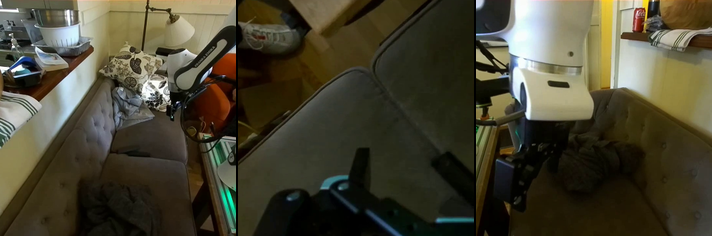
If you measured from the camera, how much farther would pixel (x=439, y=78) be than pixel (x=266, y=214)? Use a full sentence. The camera's distance to pixel (x=439, y=78) is greater than its distance to pixel (x=266, y=214) by 0.429 metres.
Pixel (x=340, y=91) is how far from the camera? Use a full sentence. Relative to the camera, pixel (x=340, y=91) sits at a depth of 0.608 metres.
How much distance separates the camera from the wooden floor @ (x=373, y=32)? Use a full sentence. The distance from the camera to the wooden floor @ (x=373, y=32) is 0.983 metres.
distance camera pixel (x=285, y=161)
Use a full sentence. As far as I can tell, pixel (x=285, y=161) is 0.644 metres from the camera.
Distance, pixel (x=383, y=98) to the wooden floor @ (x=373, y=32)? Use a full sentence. Between pixel (x=383, y=98) and the wooden floor @ (x=373, y=32), the distance is 0.471 metres.
